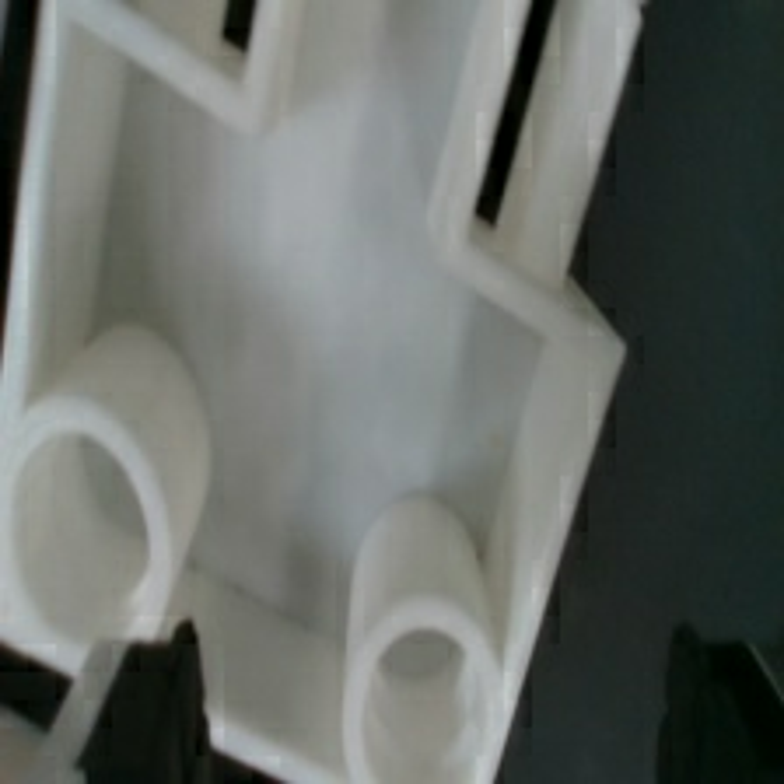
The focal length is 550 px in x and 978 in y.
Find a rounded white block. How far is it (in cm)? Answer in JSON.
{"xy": [421, 705], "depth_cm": 13.3}
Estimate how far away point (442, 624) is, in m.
0.108
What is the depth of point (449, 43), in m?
0.113
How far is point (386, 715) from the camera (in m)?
0.127
